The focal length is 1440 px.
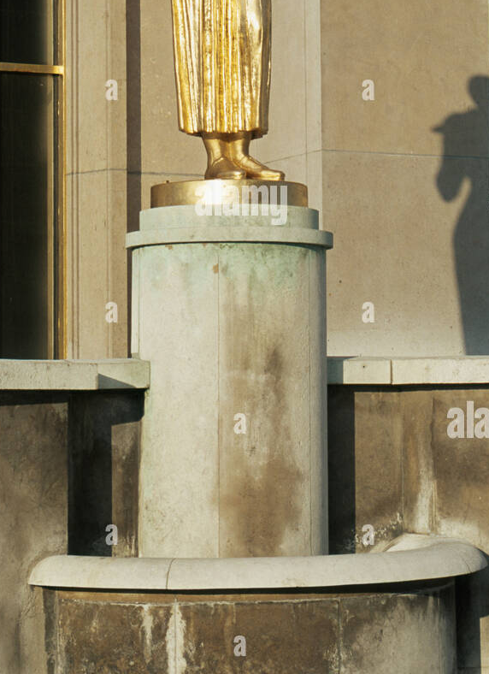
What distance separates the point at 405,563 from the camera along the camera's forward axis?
7275mm

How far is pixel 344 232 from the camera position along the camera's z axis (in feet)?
36.3

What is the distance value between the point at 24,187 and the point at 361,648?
21.2 feet

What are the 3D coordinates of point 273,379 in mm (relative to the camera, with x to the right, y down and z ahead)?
(160, 228, 7861)

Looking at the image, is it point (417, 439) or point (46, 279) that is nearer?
point (417, 439)

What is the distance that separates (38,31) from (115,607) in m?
6.70

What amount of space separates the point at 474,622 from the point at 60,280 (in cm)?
556

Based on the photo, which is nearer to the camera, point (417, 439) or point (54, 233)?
point (417, 439)

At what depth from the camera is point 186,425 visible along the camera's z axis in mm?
7848

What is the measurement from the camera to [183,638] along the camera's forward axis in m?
7.06

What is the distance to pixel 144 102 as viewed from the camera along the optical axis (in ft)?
40.1

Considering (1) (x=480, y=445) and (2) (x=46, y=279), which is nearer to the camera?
(1) (x=480, y=445)

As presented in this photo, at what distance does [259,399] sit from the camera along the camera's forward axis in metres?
7.84

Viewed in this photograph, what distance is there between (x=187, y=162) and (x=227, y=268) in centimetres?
474

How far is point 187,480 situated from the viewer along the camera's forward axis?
25.8 feet

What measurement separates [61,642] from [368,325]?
14.7 ft

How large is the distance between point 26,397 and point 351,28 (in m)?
4.96

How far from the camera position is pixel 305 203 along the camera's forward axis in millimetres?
8320

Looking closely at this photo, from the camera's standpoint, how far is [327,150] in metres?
11.0

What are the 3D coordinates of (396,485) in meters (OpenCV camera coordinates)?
(0.90, 0.87, 8.60)

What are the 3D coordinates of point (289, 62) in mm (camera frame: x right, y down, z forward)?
(360, -2203, 11467)
